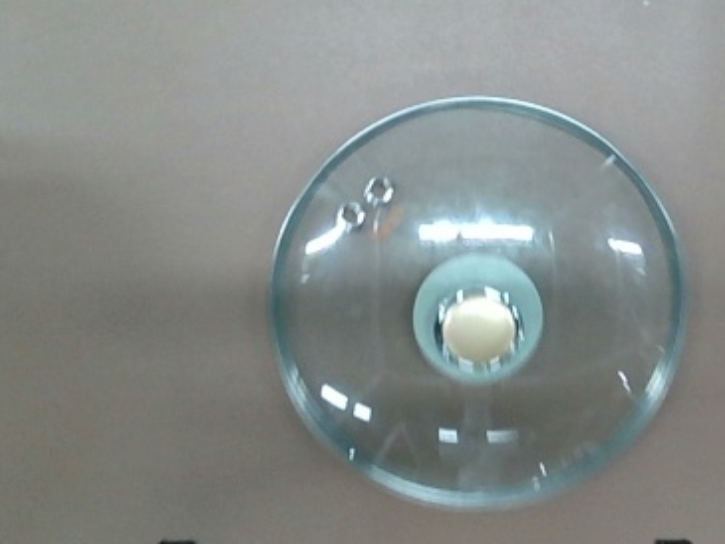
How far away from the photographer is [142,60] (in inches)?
17.35

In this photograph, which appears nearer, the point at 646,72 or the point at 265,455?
the point at 646,72

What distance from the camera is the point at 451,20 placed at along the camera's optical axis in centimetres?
41.9

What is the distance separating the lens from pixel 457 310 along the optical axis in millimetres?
407

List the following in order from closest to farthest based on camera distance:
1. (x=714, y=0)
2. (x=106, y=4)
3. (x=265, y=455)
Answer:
(x=714, y=0) < (x=106, y=4) < (x=265, y=455)

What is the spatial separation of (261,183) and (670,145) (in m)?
0.23

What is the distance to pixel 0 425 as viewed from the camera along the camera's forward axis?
48.2cm

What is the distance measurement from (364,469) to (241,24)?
26.2cm

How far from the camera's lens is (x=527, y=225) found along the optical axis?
0.43 meters

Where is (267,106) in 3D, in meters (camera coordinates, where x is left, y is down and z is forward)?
(0.051, -0.092, 0.437)

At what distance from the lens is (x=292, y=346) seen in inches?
17.96

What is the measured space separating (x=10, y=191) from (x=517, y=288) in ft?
0.94

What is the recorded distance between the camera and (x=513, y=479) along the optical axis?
454 mm

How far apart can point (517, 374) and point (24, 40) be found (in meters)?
0.33

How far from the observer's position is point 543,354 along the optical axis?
442 millimetres

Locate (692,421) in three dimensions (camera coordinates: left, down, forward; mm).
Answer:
(-197, 90, 438)

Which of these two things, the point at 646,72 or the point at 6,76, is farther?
the point at 6,76
